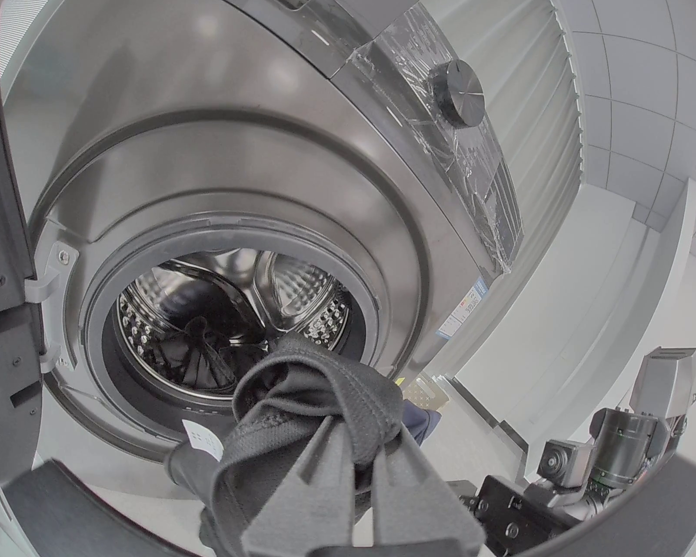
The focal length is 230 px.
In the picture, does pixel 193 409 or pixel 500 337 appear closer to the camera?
pixel 193 409

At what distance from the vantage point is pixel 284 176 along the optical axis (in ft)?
0.482

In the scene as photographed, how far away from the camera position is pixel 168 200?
12.0 cm

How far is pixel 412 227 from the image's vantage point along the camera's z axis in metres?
0.205

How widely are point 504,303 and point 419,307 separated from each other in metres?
2.266

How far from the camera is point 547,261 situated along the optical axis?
1825 mm

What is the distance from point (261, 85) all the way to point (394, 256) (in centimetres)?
17.9

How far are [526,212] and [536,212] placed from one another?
0.214m

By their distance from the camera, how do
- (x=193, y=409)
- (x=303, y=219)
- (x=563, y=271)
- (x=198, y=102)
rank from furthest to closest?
1. (x=563, y=271)
2. (x=193, y=409)
3. (x=303, y=219)
4. (x=198, y=102)

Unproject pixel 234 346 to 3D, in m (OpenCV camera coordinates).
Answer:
(-0.261, 0.154, 0.476)

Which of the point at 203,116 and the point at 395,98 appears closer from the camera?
the point at 203,116

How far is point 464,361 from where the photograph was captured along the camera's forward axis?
215.8 cm

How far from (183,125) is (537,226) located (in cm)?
226.5

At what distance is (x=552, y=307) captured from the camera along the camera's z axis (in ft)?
5.608

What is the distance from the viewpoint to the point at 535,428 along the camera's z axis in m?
1.520

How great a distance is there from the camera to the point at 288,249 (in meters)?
0.167

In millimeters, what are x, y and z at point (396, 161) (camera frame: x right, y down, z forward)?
(37, -91, 161)

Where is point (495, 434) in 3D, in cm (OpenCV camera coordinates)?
(140.4, 150.2, 162.8)

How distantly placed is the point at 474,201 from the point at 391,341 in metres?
0.196

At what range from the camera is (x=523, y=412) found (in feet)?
5.375

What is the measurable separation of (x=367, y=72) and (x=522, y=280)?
2537mm

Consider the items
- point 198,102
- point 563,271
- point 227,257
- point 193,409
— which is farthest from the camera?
point 563,271

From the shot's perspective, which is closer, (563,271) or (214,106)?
(214,106)
